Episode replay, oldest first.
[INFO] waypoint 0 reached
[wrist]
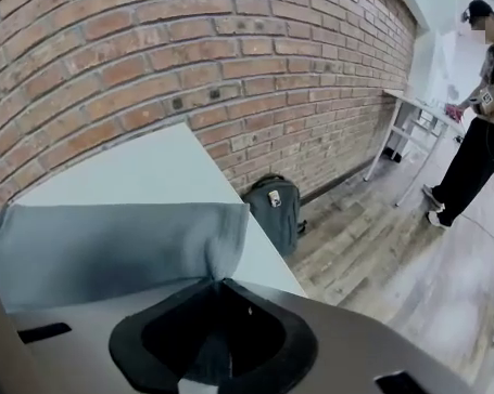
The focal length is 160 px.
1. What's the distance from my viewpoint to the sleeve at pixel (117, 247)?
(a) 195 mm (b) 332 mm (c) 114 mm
(c)
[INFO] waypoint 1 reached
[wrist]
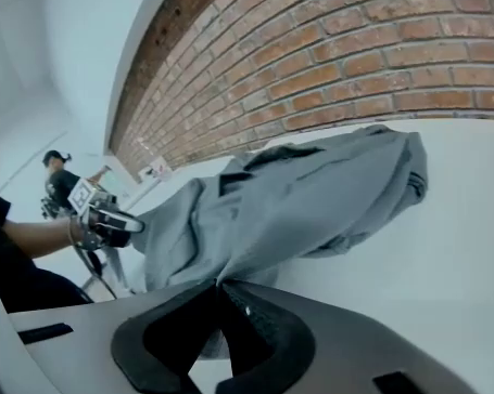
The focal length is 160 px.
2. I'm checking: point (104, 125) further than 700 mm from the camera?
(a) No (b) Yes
(b)
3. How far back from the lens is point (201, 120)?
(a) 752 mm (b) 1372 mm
(a)
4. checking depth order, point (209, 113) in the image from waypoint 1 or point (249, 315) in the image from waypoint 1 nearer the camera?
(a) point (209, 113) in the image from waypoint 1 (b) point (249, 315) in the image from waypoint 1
(b)
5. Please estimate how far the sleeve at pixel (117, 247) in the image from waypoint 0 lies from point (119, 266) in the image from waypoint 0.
18 mm
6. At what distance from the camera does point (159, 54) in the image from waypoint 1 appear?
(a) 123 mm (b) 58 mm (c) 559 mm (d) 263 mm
(c)
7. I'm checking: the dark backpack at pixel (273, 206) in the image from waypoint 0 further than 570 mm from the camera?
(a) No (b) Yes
(b)
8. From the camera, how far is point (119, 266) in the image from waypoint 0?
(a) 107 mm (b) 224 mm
(a)
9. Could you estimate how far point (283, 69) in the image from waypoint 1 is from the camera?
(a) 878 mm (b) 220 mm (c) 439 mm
(c)
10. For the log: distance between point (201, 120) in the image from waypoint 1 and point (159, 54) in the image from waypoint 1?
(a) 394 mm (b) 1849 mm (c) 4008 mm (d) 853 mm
(a)
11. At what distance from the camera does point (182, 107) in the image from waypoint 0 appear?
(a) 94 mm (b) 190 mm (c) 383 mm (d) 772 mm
(c)
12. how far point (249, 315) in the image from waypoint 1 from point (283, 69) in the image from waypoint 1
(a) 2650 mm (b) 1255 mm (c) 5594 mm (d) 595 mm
(d)
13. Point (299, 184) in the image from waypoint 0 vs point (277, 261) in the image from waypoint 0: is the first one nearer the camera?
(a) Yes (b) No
(b)
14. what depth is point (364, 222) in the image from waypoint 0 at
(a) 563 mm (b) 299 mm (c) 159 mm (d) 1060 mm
(d)
